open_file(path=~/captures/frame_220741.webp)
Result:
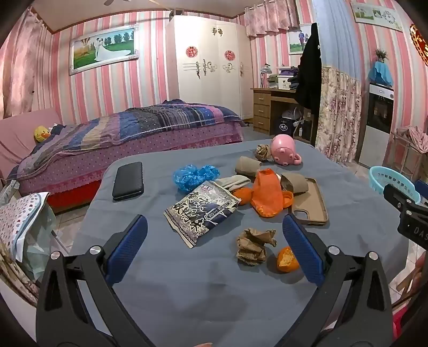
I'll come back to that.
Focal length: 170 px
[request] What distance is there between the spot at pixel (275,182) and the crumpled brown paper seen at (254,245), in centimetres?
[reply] Approx. 15.2cm.
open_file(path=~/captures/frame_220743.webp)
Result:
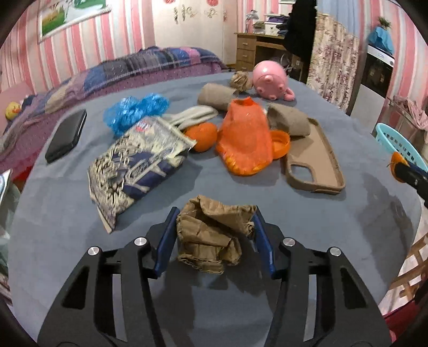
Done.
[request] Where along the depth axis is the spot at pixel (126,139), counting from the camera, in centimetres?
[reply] Approx. 16.7cm.
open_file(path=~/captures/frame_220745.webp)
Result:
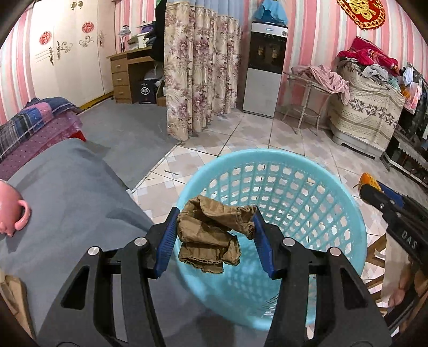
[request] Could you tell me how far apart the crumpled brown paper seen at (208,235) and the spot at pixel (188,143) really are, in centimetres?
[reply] Approx. 111.6cm.
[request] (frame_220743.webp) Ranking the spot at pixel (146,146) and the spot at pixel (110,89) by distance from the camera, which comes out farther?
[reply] The spot at pixel (110,89).
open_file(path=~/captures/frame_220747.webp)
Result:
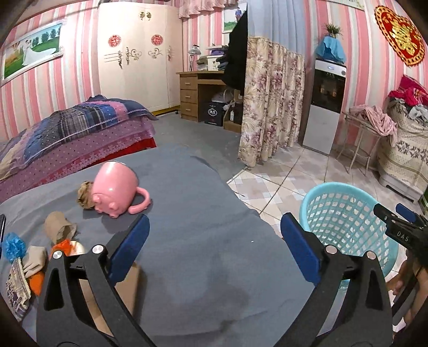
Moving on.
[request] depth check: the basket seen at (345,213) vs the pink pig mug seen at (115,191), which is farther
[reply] The basket.
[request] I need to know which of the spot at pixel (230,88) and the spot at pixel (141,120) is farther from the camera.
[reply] The spot at pixel (230,88).
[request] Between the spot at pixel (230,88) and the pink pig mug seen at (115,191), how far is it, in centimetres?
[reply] Approx. 196.8cm.
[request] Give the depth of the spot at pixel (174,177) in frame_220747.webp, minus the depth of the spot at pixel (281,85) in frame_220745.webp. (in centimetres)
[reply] -126.1cm.
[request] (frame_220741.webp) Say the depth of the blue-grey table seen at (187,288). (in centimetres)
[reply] Approx. 16.7cm.
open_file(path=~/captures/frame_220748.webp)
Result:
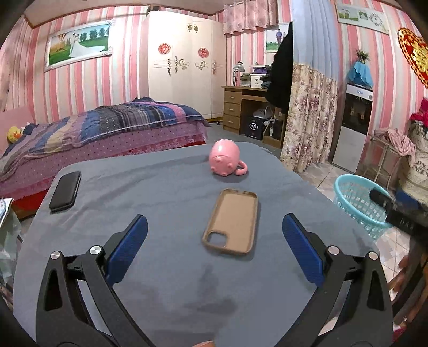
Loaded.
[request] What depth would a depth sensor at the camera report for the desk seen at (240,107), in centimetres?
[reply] Approx. 227.7cm.
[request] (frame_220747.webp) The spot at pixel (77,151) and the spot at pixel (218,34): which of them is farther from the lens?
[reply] The spot at pixel (218,34).
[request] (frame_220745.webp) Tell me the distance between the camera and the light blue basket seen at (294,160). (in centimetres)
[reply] Approx. 24.9cm.
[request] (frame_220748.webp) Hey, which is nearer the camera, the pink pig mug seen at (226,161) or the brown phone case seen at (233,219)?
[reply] The brown phone case.
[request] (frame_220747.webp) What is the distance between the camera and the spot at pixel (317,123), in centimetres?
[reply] Approx. 144.3cm.
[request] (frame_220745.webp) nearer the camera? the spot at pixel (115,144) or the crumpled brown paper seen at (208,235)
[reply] The crumpled brown paper seen at (208,235).
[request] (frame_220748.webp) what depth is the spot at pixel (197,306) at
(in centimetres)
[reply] Approx. 14.5cm.
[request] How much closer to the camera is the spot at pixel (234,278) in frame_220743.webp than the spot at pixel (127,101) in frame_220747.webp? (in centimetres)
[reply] 96.1cm.
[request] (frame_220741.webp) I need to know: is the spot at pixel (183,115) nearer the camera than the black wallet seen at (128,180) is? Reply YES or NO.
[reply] NO.
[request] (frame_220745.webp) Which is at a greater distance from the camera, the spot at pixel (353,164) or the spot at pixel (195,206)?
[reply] The spot at pixel (353,164).
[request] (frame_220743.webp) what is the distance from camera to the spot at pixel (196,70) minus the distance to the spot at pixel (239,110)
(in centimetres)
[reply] Approx. 84.5cm.
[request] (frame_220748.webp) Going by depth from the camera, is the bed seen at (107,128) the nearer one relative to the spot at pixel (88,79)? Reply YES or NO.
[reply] YES.
